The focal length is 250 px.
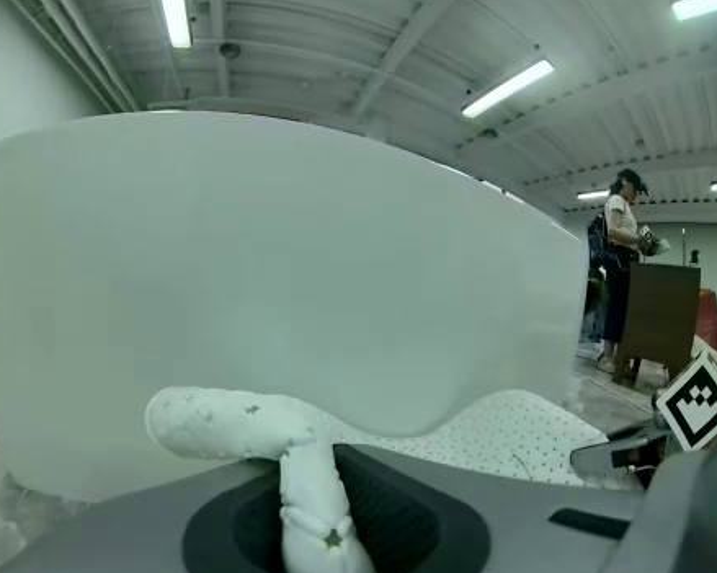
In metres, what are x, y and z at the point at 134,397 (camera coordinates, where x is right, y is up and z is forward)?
(-0.279, -0.131, 0.212)

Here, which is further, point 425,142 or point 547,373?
point 425,142

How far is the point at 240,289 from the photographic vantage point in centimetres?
26.6

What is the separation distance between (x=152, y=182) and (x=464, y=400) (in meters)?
0.585

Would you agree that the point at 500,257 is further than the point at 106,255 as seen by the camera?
Yes

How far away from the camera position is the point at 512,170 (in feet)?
13.610

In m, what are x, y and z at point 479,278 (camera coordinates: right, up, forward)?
(0.205, 0.018, 0.409)

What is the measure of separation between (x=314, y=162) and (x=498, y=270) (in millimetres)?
354

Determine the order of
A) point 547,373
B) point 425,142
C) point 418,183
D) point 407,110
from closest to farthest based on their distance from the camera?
1. point 418,183
2. point 547,373
3. point 407,110
4. point 425,142

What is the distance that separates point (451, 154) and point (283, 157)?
4471 mm

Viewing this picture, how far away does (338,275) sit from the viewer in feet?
1.023

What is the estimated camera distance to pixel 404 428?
369 mm

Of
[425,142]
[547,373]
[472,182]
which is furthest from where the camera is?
[425,142]

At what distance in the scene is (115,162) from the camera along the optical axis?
19.9 cm

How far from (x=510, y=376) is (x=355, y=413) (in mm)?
361

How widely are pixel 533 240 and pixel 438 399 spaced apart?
376 mm

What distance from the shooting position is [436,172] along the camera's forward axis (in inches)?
14.47

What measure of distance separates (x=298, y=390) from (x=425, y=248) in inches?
10.56

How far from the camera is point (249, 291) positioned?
10.61 inches

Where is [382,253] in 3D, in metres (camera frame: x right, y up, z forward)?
(0.033, 0.044, 0.335)

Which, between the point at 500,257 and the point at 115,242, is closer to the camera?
the point at 115,242

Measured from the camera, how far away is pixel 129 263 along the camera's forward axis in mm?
213

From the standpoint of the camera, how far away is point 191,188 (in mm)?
239
